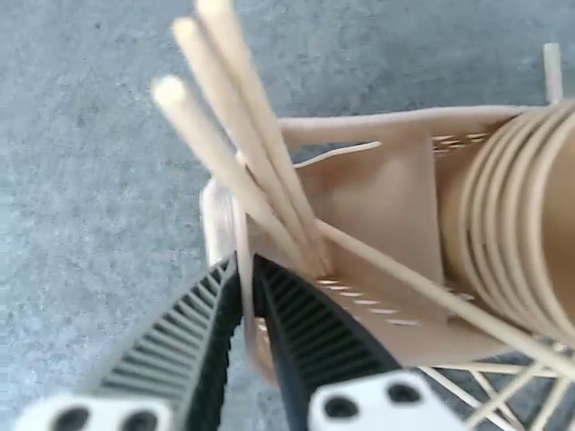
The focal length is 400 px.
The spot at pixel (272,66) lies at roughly 0.31 m from the camera.
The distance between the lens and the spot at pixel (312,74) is 0.31 m.
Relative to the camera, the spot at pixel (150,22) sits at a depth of 0.32 m.
